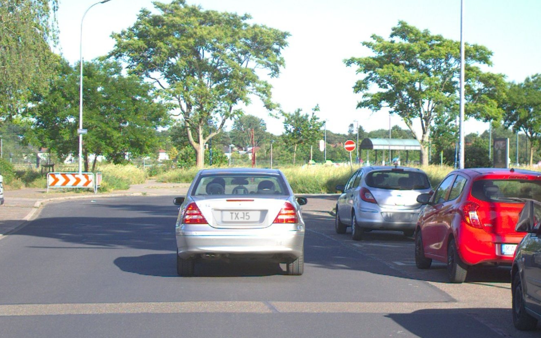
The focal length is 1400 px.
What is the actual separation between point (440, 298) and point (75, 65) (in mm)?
57122

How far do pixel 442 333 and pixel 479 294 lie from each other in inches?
153

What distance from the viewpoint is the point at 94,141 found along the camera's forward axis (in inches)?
2846

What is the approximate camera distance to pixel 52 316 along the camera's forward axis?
46.9ft

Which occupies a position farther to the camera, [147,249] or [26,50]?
[26,50]

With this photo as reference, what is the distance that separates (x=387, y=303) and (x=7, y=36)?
156 feet

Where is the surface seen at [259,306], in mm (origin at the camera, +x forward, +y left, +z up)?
(15215, 122, -1479)

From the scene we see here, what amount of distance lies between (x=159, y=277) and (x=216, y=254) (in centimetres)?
194

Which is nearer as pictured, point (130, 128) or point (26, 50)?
point (26, 50)

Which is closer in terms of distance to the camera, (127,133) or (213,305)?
(213,305)

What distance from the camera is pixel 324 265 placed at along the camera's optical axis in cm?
2083

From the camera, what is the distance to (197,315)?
46.8ft

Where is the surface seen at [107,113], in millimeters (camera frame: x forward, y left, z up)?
(69355, 8030, 2707)

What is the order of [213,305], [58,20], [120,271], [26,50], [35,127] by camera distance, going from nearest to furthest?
[213,305] → [120,271] → [26,50] → [58,20] → [35,127]

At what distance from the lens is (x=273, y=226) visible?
17247mm

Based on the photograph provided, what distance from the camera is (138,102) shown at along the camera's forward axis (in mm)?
70546

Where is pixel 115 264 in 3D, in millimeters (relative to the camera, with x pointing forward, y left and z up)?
(21580, 2384, -1452)

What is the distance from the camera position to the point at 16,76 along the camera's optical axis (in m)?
60.2

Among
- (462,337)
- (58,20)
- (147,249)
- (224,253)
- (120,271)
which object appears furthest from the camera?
(58,20)

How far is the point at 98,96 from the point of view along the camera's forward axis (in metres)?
72.8

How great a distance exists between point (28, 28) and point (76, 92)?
8054 millimetres

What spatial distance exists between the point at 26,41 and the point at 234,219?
5020cm

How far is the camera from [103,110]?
231 feet
